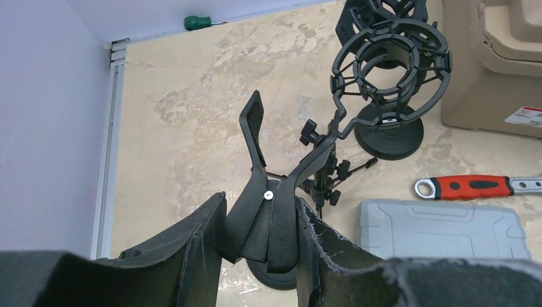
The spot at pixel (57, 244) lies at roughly 0.41 m from the camera.
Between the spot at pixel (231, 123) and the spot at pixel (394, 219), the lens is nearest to the spot at pixel (394, 219).
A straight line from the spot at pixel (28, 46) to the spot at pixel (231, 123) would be 0.34 m long.
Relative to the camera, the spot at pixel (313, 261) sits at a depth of 0.08 m.
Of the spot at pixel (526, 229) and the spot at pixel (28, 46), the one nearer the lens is the spot at pixel (526, 229).
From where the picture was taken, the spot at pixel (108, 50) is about 0.65 m away.
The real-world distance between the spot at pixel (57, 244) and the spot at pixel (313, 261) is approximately 0.49 m.
